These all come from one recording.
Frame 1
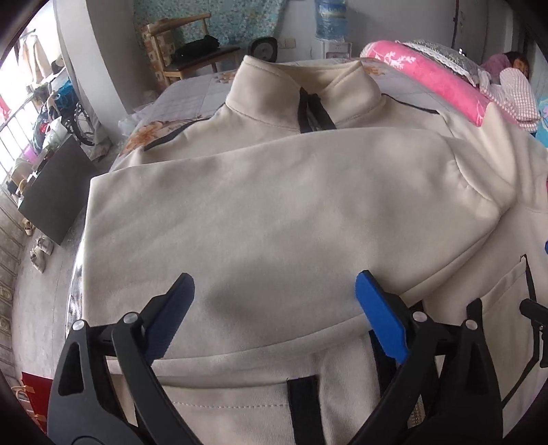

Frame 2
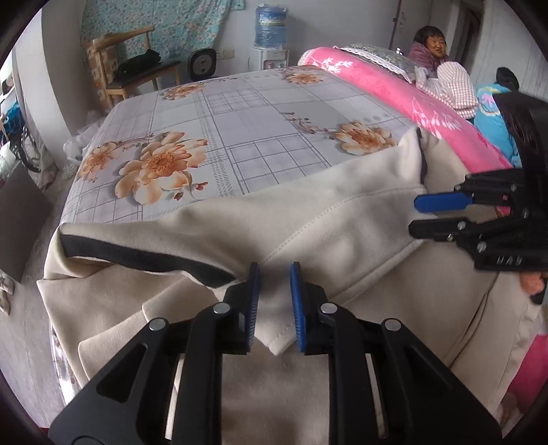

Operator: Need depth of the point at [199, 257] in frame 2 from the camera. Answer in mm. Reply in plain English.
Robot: Measured from the camera, the point at [199, 257] in frame 2 is 109 mm away.
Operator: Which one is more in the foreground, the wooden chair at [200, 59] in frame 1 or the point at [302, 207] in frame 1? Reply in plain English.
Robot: In the comparison between the wooden chair at [200, 59] in frame 1 and the point at [302, 207] in frame 1, the closer to the camera is the point at [302, 207] in frame 1.
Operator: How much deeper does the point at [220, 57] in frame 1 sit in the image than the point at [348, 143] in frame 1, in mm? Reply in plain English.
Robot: The depth gap between the point at [348, 143] in frame 1 and the farther point at [220, 57] in frame 1 is 723 mm.
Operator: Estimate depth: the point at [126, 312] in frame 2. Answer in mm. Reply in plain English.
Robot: The distance from the camera to the point at [126, 312] in frame 2 is 104 mm.
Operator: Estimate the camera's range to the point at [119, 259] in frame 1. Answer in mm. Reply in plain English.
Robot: From the lens, the point at [119, 259] in frame 1 is about 119 mm away.
